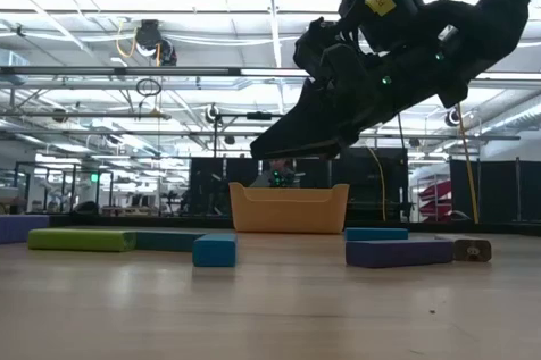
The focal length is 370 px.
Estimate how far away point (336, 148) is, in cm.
41.3
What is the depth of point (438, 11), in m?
0.348
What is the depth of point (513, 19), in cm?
34.1
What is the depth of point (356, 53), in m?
0.273
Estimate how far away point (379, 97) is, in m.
0.272
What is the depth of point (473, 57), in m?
0.352
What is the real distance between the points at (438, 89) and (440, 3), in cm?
7.7
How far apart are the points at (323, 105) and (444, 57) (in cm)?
13.2
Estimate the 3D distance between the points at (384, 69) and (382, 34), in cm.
4.6
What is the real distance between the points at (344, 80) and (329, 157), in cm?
15.4
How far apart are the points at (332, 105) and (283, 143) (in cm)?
5.5
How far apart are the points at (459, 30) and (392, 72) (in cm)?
7.9
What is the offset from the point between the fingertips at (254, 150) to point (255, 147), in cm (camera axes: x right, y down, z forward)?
0.2, -0.2, -1.4
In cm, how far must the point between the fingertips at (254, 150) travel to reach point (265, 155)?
1.5
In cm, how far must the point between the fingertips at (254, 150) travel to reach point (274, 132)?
3.0
